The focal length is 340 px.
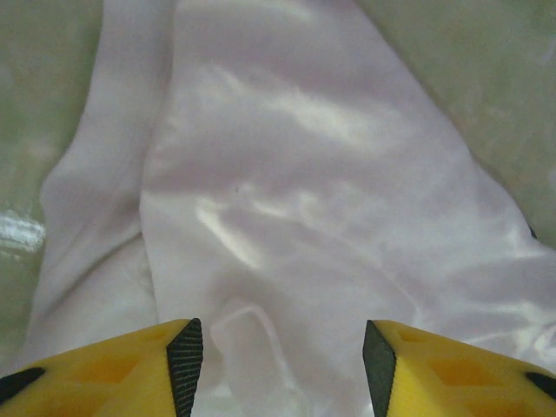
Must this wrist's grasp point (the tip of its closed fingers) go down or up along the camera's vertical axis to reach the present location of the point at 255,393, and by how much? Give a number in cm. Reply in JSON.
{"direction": "down", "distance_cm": 9.0}

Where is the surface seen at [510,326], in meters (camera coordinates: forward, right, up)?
(0.282, 0.194, -0.098)

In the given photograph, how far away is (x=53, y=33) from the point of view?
0.11 meters

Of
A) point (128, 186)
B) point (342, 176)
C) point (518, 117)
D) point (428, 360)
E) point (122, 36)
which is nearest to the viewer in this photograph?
point (428, 360)

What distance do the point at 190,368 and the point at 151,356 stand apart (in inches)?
0.77

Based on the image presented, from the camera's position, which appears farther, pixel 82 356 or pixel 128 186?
pixel 128 186

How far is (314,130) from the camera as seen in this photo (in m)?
0.16

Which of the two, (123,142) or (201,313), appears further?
(201,313)

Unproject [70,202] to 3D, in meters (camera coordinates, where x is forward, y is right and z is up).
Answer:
(0.136, -0.083, 0.002)

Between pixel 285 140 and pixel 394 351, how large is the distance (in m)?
0.11

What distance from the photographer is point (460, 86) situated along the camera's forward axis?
0.599 ft

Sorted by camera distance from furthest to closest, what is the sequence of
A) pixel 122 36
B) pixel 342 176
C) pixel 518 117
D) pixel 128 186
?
pixel 518 117
pixel 342 176
pixel 128 186
pixel 122 36

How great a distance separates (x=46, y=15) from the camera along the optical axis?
0.362ft

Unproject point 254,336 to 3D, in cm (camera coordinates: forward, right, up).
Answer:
(19.9, -1.3, -7.5)

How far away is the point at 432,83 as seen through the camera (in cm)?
17.5

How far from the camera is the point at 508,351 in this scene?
0.29m

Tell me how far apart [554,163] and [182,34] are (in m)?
0.26

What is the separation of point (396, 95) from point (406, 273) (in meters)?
0.11

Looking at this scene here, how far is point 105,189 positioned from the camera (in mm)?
139

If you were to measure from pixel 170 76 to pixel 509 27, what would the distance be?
0.18 metres

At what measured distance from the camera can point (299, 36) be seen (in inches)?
5.58

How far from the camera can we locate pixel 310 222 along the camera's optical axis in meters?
0.18

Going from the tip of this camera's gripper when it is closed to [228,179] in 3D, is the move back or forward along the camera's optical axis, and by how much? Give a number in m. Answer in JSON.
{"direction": "forward", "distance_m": 0.061}

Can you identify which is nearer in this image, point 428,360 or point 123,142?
point 428,360

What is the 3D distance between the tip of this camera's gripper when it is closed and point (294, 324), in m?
0.12

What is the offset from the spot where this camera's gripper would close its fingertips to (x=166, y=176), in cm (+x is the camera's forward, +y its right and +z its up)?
(5.0, -4.9, 4.3)

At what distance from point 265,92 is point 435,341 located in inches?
4.49
